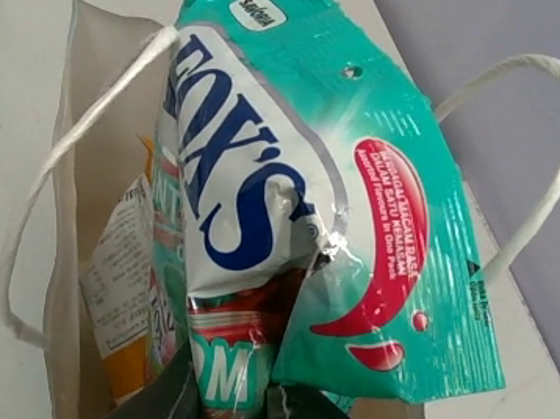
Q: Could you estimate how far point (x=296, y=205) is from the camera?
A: Approx. 0.099 m
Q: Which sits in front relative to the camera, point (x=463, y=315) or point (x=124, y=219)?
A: Point (x=463, y=315)
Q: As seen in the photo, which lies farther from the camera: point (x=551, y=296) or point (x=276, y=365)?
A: Point (x=551, y=296)
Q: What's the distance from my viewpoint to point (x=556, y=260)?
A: Approx. 0.546 m
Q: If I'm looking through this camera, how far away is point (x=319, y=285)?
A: Approx. 0.098 m
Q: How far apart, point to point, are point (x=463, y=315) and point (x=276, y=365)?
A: Approx. 0.033 m
